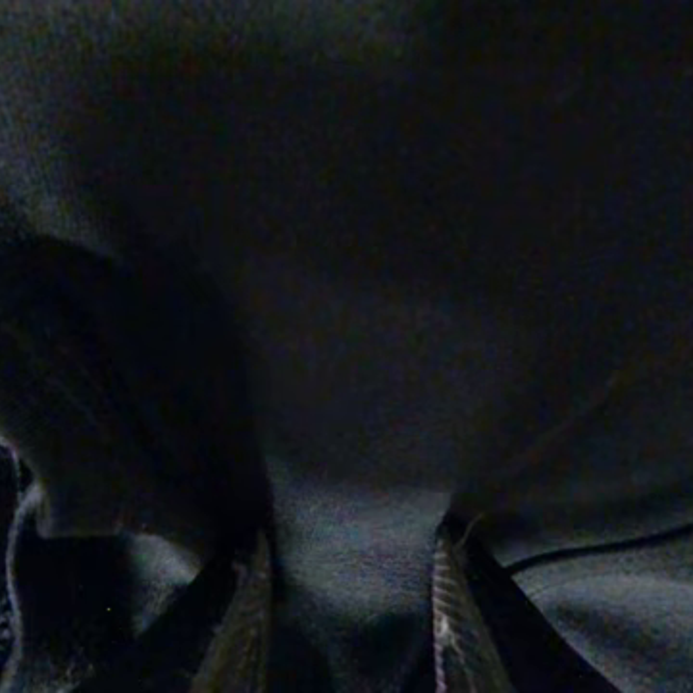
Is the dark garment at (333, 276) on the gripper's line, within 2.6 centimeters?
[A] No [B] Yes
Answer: [A]
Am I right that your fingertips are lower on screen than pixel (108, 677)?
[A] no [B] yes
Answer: [A]
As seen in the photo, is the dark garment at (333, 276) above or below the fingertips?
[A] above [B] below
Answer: [A]
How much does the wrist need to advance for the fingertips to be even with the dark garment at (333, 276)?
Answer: 0.2 inches
